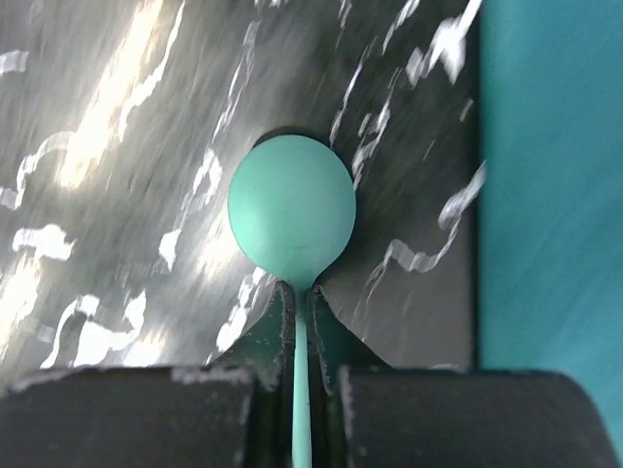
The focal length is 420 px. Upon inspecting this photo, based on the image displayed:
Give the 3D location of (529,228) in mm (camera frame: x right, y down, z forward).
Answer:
(73, -2, 139)

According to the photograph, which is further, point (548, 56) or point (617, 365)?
point (617, 365)

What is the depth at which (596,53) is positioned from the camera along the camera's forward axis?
0.117 meters

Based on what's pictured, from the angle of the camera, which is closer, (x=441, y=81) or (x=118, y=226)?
(x=441, y=81)

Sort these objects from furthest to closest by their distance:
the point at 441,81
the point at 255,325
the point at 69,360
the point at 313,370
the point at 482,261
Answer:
the point at 69,360
the point at 482,261
the point at 441,81
the point at 255,325
the point at 313,370

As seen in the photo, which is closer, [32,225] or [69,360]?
[32,225]

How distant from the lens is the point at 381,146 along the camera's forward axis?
5.29 inches

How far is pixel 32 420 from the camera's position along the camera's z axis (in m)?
0.031

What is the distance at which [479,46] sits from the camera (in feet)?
0.395

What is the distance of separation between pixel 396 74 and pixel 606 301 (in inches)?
4.37

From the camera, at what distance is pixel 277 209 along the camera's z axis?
0.419ft

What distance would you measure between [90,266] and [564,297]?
0.178m

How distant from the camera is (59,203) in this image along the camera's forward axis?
15.0 cm

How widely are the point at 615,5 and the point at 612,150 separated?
0.133 ft

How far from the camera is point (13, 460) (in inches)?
1.15

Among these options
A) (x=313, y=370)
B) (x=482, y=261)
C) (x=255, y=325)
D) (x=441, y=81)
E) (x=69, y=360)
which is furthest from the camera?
(x=69, y=360)

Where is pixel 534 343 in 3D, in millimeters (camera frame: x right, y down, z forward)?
(85, 42, 158)

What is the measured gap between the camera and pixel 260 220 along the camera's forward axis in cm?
12.9

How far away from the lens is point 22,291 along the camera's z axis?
168 mm

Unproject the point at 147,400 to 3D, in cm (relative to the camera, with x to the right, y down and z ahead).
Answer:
(-1.3, 1.3, 3.2)

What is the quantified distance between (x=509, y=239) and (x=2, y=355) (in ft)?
0.713

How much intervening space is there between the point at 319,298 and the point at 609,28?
0.111 m

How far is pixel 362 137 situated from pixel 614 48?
0.074m
